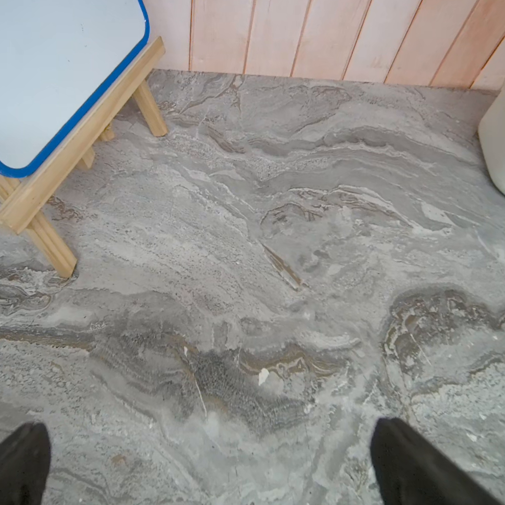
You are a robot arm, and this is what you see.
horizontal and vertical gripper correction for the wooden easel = Left: 5 inches, up: 0 inches.
